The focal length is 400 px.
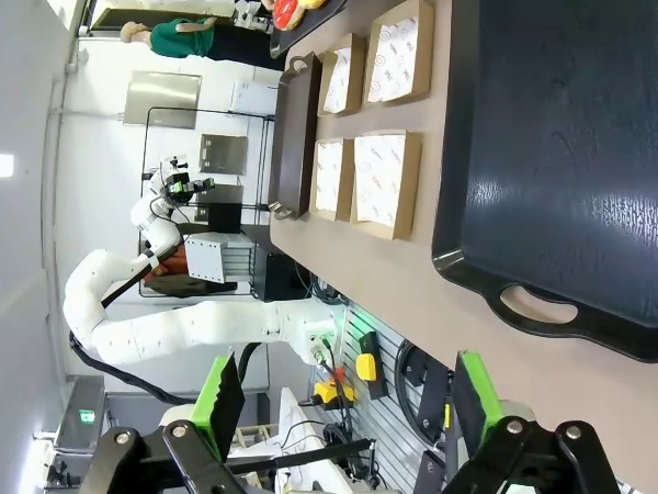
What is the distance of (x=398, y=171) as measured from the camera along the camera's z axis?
51.4cm

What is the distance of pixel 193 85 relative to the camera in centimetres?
375.8

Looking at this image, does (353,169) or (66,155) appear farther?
(66,155)

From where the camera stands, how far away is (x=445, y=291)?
454mm

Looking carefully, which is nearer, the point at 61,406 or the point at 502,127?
the point at 502,127

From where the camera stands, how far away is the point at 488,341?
0.384 metres

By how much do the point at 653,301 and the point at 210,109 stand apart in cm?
420.7

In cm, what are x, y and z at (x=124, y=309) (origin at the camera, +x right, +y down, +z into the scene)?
(-219.9, 65.8, 386.0)

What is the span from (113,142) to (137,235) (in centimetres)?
100.0

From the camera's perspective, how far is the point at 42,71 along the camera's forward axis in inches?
102.99

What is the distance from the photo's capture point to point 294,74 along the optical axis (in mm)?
1001

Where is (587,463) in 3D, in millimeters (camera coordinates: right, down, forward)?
(68, 57, 78)

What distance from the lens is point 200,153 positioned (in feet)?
12.930

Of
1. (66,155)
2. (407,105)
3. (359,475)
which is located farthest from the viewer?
(66,155)

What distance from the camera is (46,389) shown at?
119.54 inches

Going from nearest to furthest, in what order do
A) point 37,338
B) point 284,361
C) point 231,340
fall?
point 231,340 → point 37,338 → point 284,361

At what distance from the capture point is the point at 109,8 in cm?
330.4

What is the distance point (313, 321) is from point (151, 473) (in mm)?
949

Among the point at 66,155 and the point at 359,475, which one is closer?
the point at 359,475

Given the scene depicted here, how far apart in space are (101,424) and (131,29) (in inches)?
147.78

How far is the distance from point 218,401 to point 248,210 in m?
4.267

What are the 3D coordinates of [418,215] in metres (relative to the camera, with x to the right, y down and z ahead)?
(0.116, -0.041, 0.509)

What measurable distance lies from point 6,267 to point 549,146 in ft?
11.144
